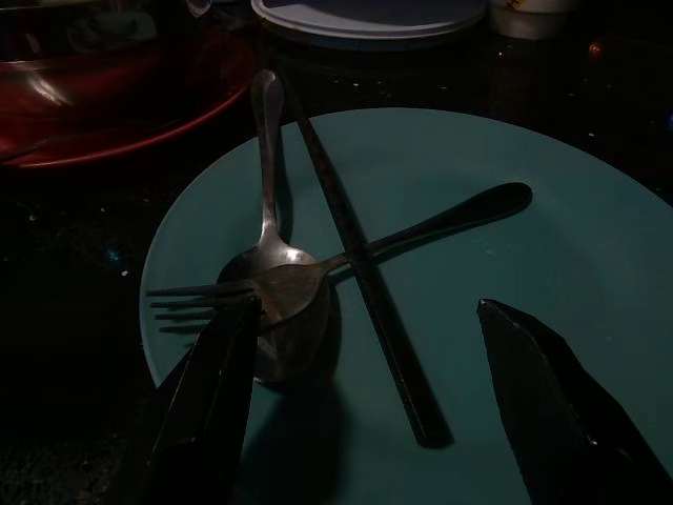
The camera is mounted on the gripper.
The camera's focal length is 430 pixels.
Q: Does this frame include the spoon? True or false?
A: True.
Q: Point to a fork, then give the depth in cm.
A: x=333, y=262, 15.7 cm
